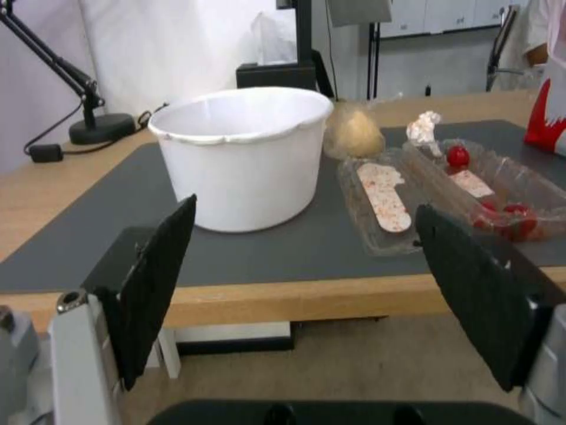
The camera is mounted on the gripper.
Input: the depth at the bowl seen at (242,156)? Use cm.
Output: 28.6
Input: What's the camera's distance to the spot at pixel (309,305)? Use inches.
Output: 10.2
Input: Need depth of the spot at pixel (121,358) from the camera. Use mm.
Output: 76
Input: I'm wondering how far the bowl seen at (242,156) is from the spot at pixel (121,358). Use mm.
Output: 222
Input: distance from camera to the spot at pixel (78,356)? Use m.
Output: 0.061
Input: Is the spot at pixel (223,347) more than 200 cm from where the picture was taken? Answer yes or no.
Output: No
